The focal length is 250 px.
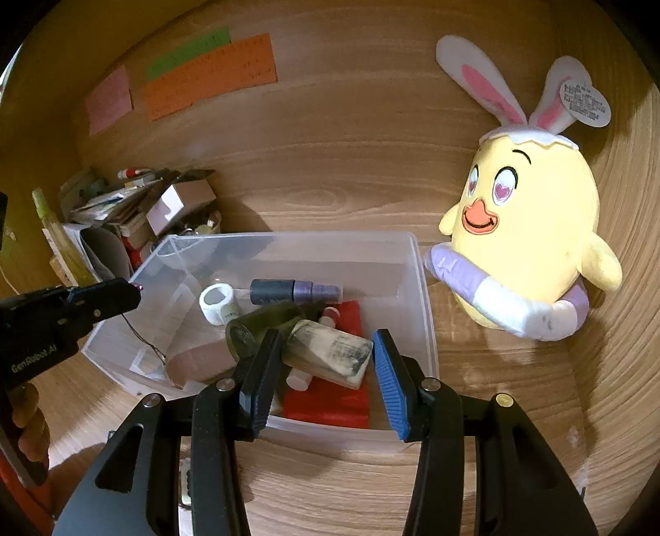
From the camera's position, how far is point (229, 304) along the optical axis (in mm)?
230

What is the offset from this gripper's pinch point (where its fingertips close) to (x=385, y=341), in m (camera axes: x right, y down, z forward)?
(0.024, -0.008, -0.025)

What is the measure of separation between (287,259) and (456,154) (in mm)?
214

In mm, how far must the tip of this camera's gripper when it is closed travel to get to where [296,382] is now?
45

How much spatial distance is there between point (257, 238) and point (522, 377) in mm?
274

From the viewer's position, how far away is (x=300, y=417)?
14.3 cm

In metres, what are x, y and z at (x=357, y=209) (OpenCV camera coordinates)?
(0.040, -0.079, 0.302)

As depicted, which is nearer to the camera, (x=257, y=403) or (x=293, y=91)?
(x=257, y=403)

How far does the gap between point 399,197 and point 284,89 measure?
0.597ft

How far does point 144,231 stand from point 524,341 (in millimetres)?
468

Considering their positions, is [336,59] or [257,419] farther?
[336,59]

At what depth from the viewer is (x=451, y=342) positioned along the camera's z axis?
0.665 feet

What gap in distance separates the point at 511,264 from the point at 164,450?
0.202 meters

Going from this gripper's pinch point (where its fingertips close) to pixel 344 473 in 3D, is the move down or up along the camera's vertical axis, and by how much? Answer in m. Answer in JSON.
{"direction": "down", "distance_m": 0.099}

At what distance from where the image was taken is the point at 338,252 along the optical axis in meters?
0.225

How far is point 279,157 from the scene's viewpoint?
0.276 m

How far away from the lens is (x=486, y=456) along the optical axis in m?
0.049

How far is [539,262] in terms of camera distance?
0.125 metres

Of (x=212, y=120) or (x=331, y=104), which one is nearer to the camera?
(x=331, y=104)

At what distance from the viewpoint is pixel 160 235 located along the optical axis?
28.9 cm

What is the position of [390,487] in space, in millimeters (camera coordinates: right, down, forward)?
(44, 143, 121)

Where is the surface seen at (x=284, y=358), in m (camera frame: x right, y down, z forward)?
(-0.020, 0.041, 0.117)

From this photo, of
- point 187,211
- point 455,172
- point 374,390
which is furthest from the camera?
point 187,211

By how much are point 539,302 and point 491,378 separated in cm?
8.3

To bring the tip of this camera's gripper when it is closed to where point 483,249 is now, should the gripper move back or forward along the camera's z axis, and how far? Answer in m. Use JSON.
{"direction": "forward", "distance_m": 0.030}

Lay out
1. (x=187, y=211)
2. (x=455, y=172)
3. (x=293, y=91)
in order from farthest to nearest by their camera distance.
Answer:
(x=187, y=211) > (x=455, y=172) > (x=293, y=91)

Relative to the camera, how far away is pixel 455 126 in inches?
8.23
